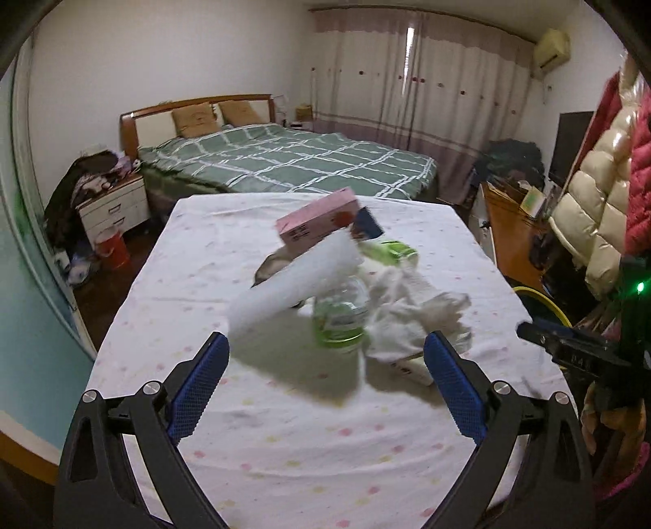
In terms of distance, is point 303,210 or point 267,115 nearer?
point 303,210

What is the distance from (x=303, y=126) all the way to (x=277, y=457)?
3.798m

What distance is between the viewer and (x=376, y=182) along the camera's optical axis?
1.186 metres

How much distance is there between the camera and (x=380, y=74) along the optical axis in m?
2.427

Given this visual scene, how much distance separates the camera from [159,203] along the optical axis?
153.2 centimetres

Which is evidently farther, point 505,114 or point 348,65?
point 348,65

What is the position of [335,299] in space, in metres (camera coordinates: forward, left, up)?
(0.223, -0.011, -0.028)

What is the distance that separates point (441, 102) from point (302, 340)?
3227 millimetres

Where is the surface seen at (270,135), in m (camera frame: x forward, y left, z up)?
(2.267, 0.529, 1.352)

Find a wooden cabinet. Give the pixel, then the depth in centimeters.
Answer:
(513, 228), 107.4 centimeters

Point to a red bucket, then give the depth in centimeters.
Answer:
(112, 246), 125.1 centimeters

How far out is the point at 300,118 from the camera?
325.3 cm

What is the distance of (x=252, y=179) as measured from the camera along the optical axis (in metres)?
1.186

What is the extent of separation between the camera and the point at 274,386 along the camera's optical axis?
0.218 m

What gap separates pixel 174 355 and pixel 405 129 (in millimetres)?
3292

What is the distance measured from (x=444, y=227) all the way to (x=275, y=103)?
10.460ft

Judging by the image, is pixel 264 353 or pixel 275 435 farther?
pixel 264 353

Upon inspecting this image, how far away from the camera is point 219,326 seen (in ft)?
0.877

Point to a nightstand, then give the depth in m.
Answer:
(114,208), 1.333 m

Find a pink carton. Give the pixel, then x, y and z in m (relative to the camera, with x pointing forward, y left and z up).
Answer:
(317, 222), at (0.354, 0.007, 0.065)

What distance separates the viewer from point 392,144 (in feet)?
9.364

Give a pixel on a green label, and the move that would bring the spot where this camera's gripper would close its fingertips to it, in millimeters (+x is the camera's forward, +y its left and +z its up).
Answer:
[340, 320], offset (89, -16, -12)

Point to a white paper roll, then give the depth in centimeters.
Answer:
(293, 285), 23.1 centimeters
